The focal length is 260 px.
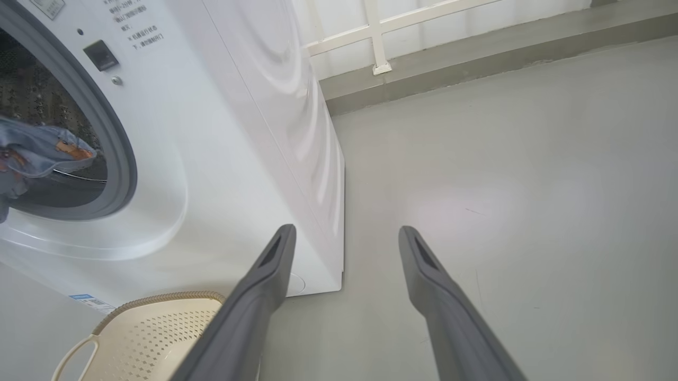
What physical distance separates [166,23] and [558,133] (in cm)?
78.6

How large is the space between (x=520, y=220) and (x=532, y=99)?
0.465 m

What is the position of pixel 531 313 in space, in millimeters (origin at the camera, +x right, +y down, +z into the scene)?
(281, 180, 376)

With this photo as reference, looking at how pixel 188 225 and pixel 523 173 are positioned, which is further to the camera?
pixel 523 173

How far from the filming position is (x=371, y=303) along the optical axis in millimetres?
461

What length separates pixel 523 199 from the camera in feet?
1.698

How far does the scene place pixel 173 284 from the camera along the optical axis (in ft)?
1.533

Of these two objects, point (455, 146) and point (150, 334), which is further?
point (455, 146)

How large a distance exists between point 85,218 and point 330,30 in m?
0.953

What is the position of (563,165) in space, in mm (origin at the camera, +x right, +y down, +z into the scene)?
(476, -52, 545)

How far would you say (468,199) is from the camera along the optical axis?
559 millimetres

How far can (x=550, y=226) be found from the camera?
461 millimetres

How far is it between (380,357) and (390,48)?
1.133 m

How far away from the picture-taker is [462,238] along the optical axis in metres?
0.498

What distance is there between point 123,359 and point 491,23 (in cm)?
151.7

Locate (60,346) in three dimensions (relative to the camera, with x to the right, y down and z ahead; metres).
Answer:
(-0.691, 0.387, 0.605)

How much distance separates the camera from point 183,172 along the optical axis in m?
0.293

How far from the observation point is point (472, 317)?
2.68 inches

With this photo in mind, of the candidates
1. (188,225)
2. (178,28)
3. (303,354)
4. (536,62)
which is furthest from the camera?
(536,62)

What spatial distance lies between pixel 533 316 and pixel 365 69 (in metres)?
1.006

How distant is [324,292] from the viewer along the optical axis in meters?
0.504

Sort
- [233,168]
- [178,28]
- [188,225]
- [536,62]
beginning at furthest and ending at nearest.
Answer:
[536,62] → [188,225] → [233,168] → [178,28]

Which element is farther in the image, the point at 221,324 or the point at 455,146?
the point at 455,146
